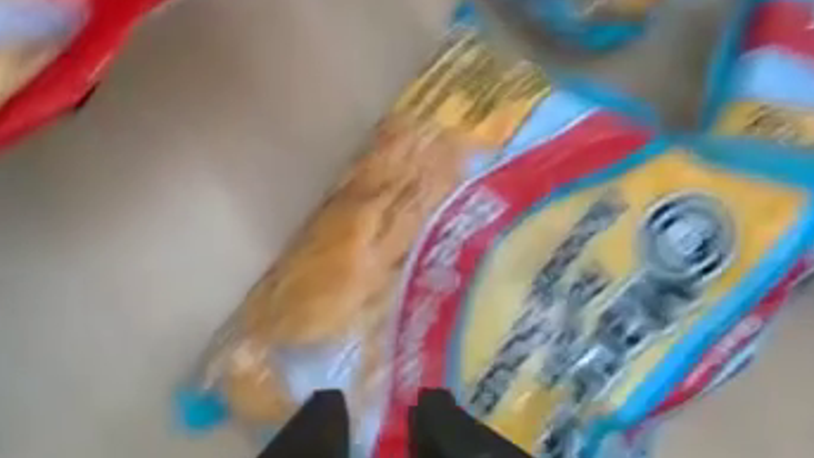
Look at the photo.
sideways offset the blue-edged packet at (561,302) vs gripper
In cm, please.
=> right by 4.7 cm
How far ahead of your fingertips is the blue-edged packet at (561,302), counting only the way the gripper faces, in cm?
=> approximately 7.5 cm
